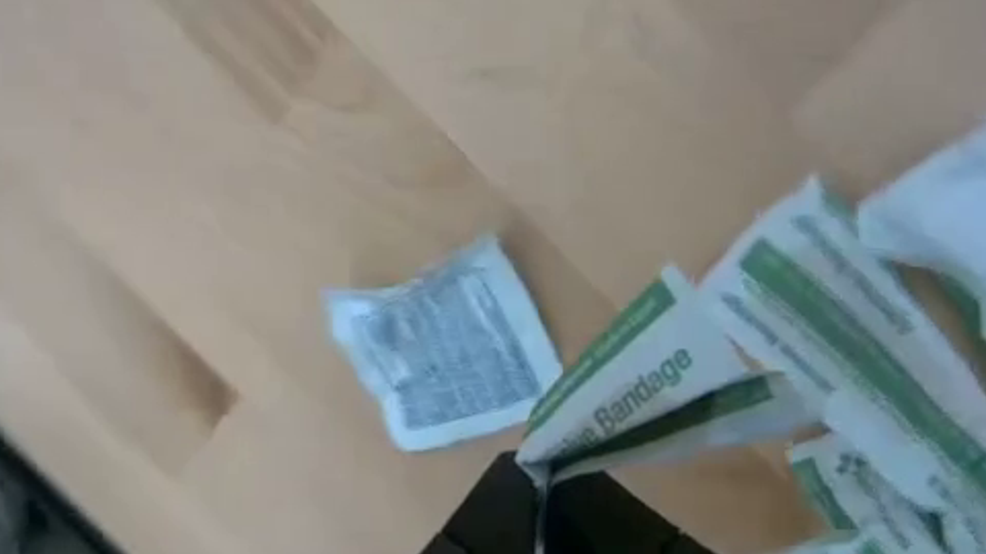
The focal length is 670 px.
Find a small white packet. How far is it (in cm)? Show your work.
Location: (444, 339)
Edges: (420, 276), (476, 435)
Apparent span = √((476 - 420)² + (435 - 276)²) = 169 px
Physical span ≈ 4.0 cm
Distance from the camera = focal length × physical span / apparent span = 670 × 4.0 / 169 = 15.9 cm
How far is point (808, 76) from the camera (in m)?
0.112
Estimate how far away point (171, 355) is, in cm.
18.6
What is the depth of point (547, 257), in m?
0.140
